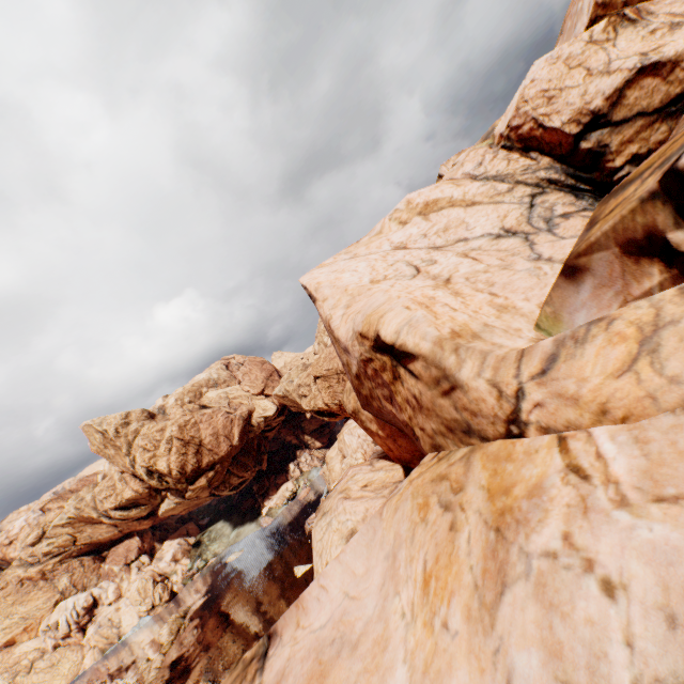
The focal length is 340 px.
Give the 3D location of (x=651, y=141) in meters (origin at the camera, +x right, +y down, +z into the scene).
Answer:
(12.08, -7.82, 13.35)

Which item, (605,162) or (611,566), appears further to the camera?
(605,162)

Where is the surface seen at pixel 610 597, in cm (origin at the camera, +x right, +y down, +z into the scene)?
(294, 280, 374)

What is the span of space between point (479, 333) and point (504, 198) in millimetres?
11209

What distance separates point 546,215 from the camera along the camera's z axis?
15.0m

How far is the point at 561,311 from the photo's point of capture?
25.9ft

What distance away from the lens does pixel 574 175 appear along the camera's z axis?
15.6 m

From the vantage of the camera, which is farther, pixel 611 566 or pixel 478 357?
pixel 478 357

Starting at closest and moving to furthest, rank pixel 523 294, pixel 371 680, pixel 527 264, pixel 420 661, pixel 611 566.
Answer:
1. pixel 611 566
2. pixel 420 661
3. pixel 371 680
4. pixel 523 294
5. pixel 527 264

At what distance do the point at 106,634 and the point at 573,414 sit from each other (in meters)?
111

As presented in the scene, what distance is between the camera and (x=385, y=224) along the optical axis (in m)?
18.3

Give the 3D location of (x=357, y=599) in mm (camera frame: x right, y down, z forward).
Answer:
(321, 5317, 7074)

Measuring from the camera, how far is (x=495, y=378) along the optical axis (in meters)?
6.86

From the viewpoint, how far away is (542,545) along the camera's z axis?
4.68 m

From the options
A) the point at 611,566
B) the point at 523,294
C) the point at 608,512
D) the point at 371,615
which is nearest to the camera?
the point at 611,566

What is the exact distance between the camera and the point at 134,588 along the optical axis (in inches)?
3076

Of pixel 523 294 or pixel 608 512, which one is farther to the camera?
pixel 523 294

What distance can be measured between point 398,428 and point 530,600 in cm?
852

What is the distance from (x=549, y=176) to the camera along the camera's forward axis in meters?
16.1

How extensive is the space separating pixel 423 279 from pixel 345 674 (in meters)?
11.1

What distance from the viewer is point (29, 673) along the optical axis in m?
73.5

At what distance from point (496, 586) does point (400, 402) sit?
18.2ft

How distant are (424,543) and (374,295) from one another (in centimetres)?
766
